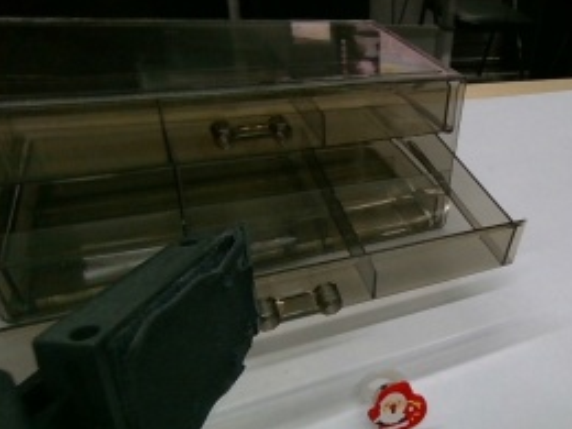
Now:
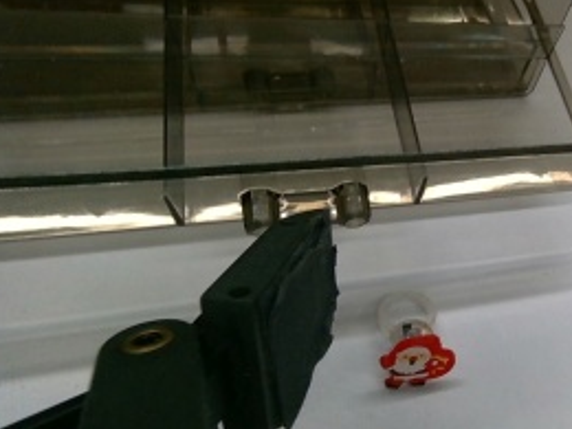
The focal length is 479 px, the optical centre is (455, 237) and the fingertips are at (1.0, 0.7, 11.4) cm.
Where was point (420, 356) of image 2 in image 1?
[398, 402]
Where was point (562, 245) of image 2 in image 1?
[492, 319]
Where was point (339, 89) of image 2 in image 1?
[302, 245]
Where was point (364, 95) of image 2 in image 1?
[320, 249]
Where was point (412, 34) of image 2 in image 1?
[350, 194]
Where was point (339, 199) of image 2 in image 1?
[318, 296]
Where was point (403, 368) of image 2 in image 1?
[387, 418]
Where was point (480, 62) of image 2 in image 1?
[401, 206]
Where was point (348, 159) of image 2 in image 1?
[315, 263]
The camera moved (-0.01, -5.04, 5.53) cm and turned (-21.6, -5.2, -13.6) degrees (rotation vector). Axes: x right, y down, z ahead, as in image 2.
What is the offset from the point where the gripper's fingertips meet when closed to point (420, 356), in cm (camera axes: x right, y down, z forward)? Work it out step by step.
In image 1: (398, 402)
Lens distortion: small
Corrected for the turn = (398, 402) rotated by (21.6, 5.2, 13.6) degrees = (429, 204)
Disparity in y = 204 − 356 = -152 px
Pixels from centre = 204 − 237 = -33 px
Depth = (focal length × move down − pixels from centre × move ahead) ÷ disparity = (479 × (-5.04) − (-33) × 5.53) ÷ (-152) = (-2414.16 − (-182.49)) ÷ (-152) = -2231.67 ÷ (-152) = 14.7 cm
Right of the camera = (x − centre x) × depth ÷ focal length = (420 − 455) × 14.7 ÷ 479 = -1.1 cm
Down from the camera = (y − centre y) × depth ÷ focal length = (356 − 237) × 14.7 ÷ 479 = 3.7 cm
Offset = (right, down, depth) − fingertips = (-1.1, 3.7, 14.7) − (1.0, 0.7, 11.4) = (-2.1, 3.0, 3.3) cm
Between the fingers? no
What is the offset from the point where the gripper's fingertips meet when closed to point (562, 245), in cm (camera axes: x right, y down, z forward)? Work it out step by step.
In image 1: (492, 319)
Lens distortion: small
Corrected for the turn = (492, 319) rotated by (21.6, 5.2, 13.6) degrees = (538, 150)
Disparity in y = 150 − 245 = -95 px
Pixels from centre = 150 − 237 = -87 px
Depth = (focal length × move down − pixels from centre × move ahead) ÷ disparity = (479 × (-5.04) − (-87) × 5.53) ÷ (-95) = (-2414.16 − (-481.11)) ÷ (-95) = -1933.05 ÷ (-95) = 20.3 cm
Right of the camera = (x − centre x) × depth ÷ focal length = (562 − 455) × 20.3 ÷ 479 = 4.5 cm
Down from the camera = (y − centre y) × depth ÷ focal length = (245 − 237) × 20.3 ÷ 479 = 0.3 cm
Offset = (right, down, depth) − fingertips = (4.5, 0.3, 20.3) − (1.0, 0.7, 11.4) = (3.5, -0.4, 8.9) cm
Between the fingers? no
